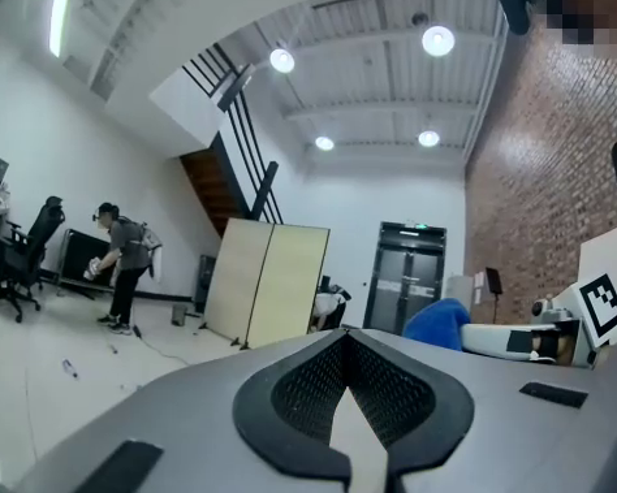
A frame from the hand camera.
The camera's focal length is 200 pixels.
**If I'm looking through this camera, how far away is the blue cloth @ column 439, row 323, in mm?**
148 millimetres

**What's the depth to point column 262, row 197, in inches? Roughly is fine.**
152 inches

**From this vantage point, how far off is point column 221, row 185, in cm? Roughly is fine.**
352 centimetres

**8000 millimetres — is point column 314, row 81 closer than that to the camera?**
Yes

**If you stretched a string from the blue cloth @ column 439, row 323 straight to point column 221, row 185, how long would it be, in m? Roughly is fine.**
3.97 metres

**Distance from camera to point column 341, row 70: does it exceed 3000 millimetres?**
Yes

